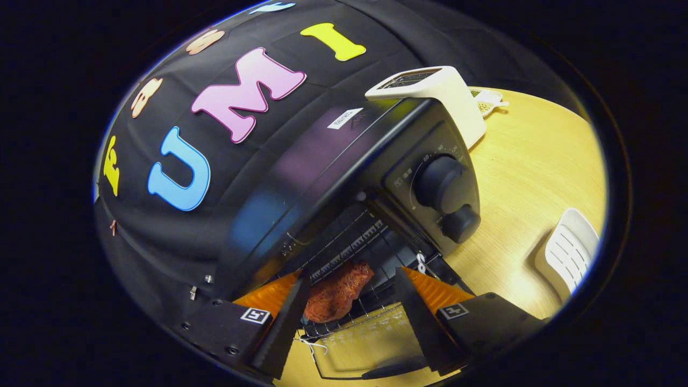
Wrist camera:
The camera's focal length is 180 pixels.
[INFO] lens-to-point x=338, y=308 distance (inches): 6
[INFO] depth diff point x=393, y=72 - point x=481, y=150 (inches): 11
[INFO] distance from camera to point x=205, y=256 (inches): 23
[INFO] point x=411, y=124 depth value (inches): 3
